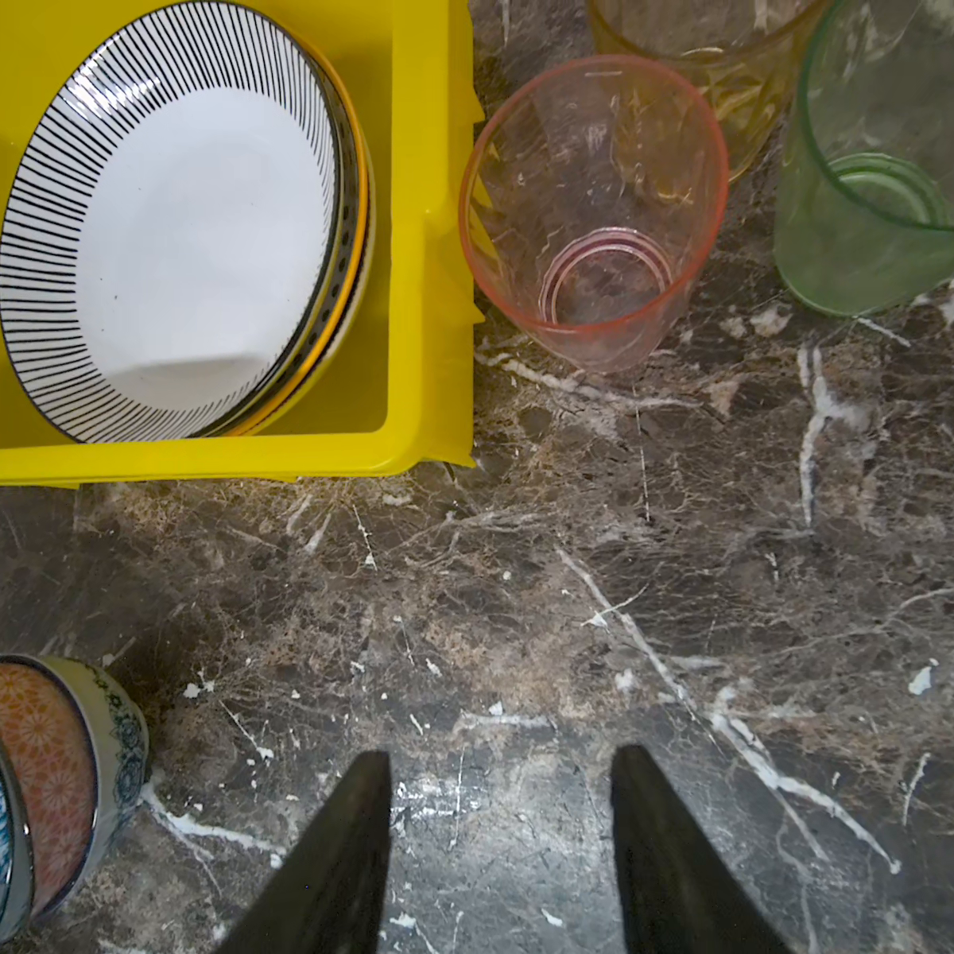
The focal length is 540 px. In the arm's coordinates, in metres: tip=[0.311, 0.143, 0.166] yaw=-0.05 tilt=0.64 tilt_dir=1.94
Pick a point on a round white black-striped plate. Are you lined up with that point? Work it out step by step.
Round white black-striped plate: at (176, 193)
Where the gripper would land if lowered straight down: (596, 630)
Error right in the image ≈ -0.216 m
Error up in the image ≈ 0.215 m
Image right, in the arm's axes = (cos(yaw), sin(yaw)) = (cos(-0.05), sin(-0.05)) = (0.999, -0.050)
Image up, in the arm's axes = (-sin(yaw), cos(yaw)) = (0.050, 0.999)
Move = error right · image right + error up · image up = -0.216 · (0.999, -0.050) + 0.215 · (0.050, 0.999) = (-0.205, 0.226) m
New position = tip + move = (0.311, 0.143) + (-0.205, 0.226) = (0.106, 0.369) m
Distance to move = √((-0.205)² + 0.226²) = 0.305 m
Lined up (within 0.02 m)? 0.305 ≥ 0.02, so no
